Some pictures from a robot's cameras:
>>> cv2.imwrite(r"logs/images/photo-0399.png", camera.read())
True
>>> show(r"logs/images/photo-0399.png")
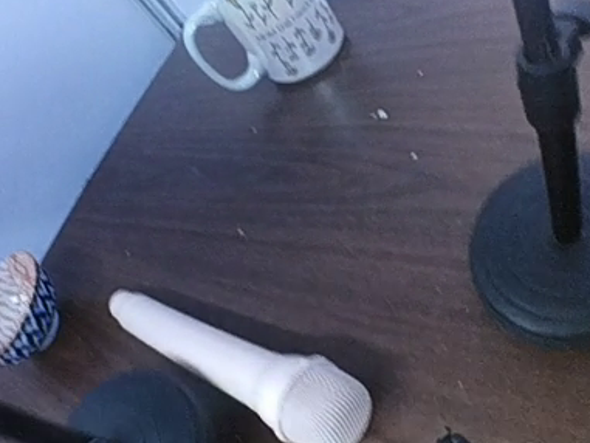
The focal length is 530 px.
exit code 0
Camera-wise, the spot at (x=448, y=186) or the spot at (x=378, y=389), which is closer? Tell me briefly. The closer one is the spot at (x=378, y=389).
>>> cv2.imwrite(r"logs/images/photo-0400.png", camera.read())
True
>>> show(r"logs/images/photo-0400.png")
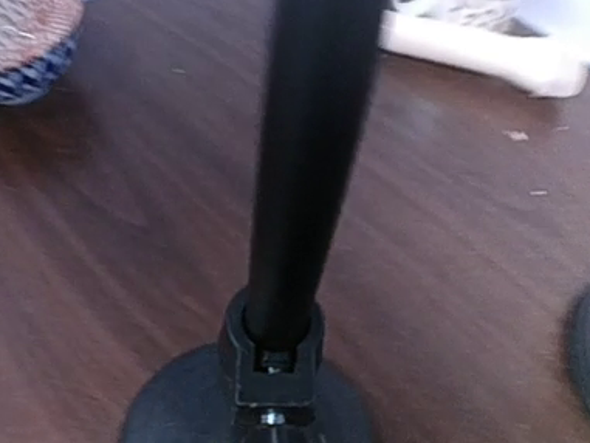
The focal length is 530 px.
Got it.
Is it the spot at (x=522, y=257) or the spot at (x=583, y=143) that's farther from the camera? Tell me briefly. That would be the spot at (x=583, y=143).
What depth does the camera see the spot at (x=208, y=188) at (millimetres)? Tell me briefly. It's about 308mm away.
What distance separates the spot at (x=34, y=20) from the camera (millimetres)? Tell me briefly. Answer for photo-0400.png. About 348mm from the camera.
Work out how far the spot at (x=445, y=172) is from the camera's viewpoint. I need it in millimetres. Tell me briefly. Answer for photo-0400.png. The depth is 336mm.
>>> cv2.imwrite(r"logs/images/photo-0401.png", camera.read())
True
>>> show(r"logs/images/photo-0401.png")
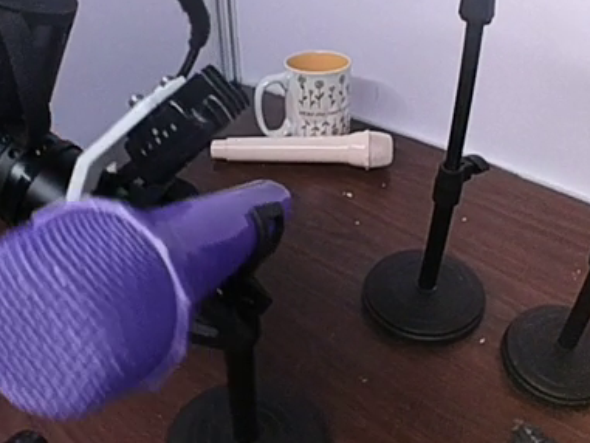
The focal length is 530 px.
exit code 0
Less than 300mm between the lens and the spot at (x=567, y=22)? No.
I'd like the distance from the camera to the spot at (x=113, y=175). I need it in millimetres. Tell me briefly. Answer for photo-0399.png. Roughly 562mm.
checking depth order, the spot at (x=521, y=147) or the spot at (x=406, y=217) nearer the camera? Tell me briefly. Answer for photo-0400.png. The spot at (x=406, y=217) is closer.
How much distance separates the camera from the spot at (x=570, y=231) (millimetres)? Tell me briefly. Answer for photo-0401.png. About 550mm from the camera.
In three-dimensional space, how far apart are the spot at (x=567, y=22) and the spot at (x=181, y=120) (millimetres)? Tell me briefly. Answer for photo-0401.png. Roughly 545mm in a straight line.
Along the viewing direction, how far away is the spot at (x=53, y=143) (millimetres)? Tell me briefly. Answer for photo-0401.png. Depth: 252mm.
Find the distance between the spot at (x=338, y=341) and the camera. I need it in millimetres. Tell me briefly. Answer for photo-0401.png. The spot at (x=338, y=341) sits about 441mm away.
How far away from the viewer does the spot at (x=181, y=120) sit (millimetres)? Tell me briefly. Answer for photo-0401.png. The depth is 190mm.
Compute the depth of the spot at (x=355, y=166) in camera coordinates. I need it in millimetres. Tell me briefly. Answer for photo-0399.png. Approximately 383mm.
